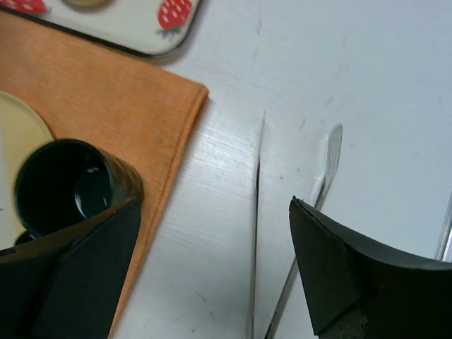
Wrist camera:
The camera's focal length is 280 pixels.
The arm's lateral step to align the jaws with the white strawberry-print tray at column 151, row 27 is 87 mm to the left.
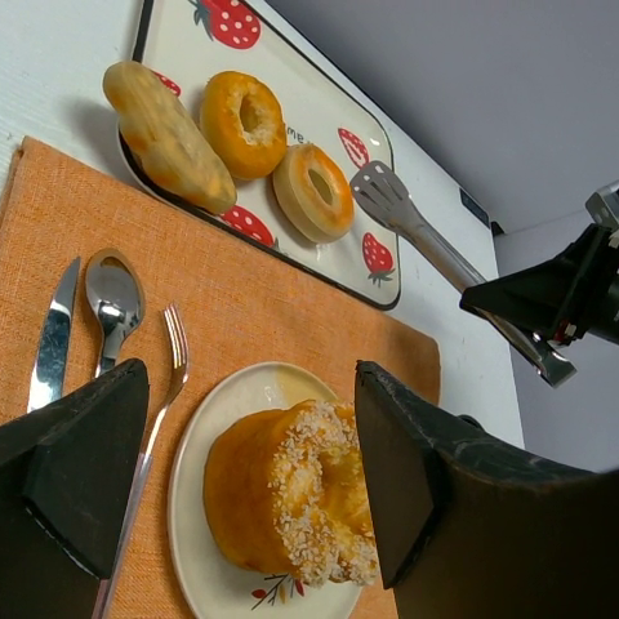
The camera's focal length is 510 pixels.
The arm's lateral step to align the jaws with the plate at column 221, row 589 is 24 mm to the left.
